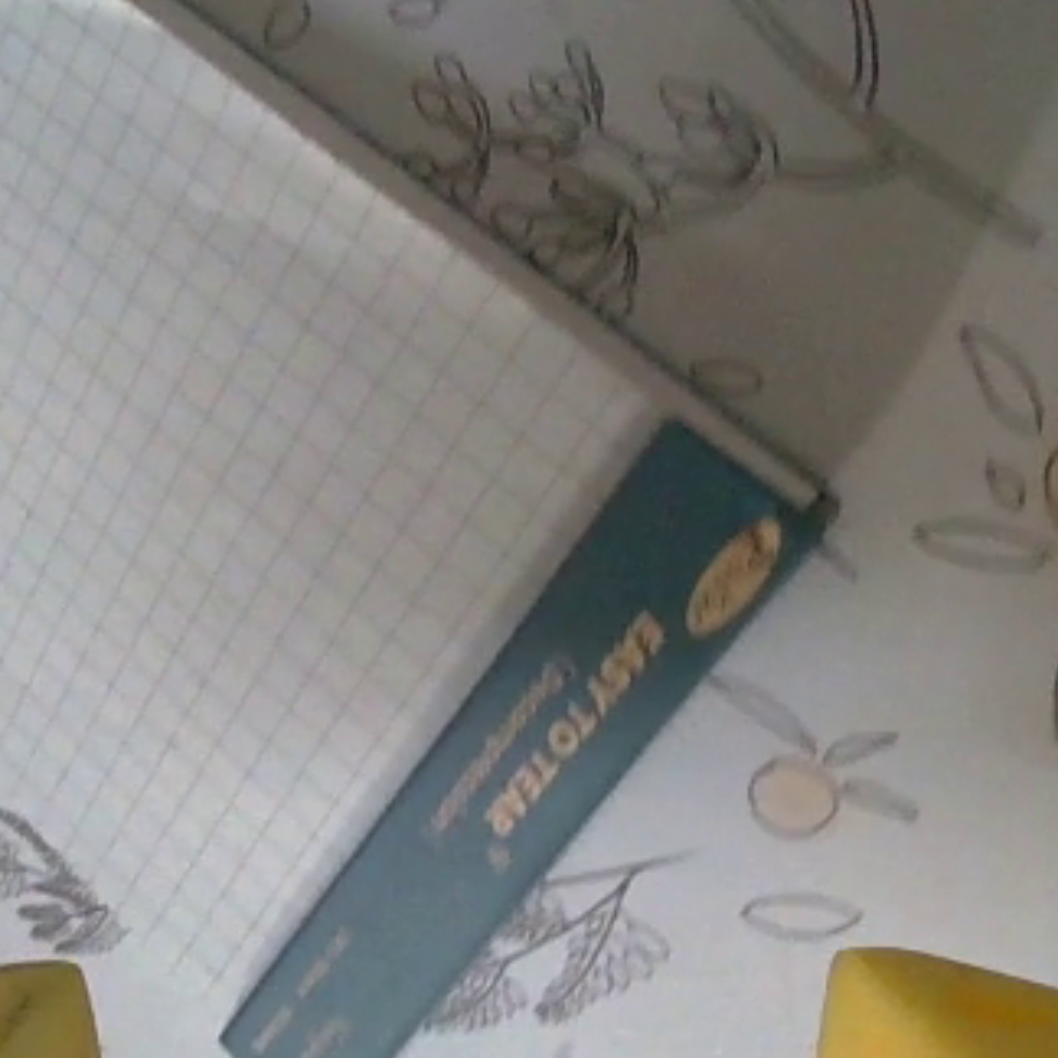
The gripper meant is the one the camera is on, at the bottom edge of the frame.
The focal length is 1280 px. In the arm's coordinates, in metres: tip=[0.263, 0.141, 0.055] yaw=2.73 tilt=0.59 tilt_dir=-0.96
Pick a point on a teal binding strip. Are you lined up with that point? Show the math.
Teal binding strip: at (533, 762)
Where the gripper would land: (667, 819)
Offset right in the image ≈ -0.013 m
Offset up in the image ≈ 0.006 m
Image right, in the arm's axes = (cos(yaw), sin(yaw)) = (cos(2.73), sin(2.73)) = (-0.916, 0.400)
Image up, in the arm's axes = (-sin(yaw), cos(yaw)) = (-0.400, -0.916)
Move = offset right · image right + offset up · image up = -0.013 · (-0.916, 0.400) + 0.006 · (-0.400, -0.916) = (0.010, -0.011) m
Goal = tip + move = (0.263, 0.141) + (0.010, -0.011) = (0.273, 0.130) m
Length of the move = √(0.010² + (-0.011)²) = 0.015 m
Lined up (within 0.02 m)? 0.015 < 0.02, so yes
